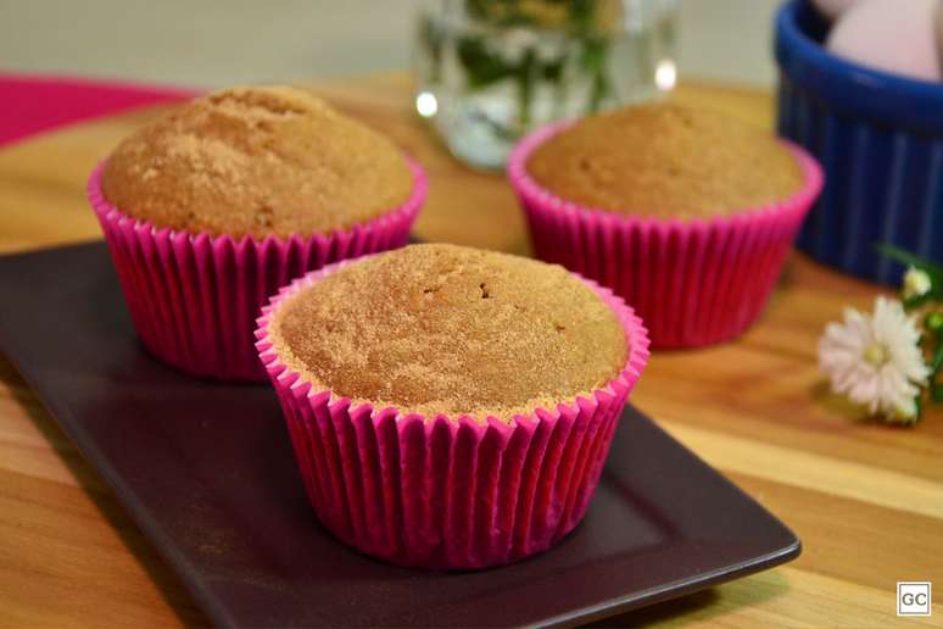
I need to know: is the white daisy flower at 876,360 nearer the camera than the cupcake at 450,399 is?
no
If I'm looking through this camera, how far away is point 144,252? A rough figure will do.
approx. 42 cm
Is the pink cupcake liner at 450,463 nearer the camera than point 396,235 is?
yes
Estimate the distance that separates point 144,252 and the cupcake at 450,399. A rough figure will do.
approx. 10 cm
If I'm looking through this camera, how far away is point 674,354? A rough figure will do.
approx. 46 cm
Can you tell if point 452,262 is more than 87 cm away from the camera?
no
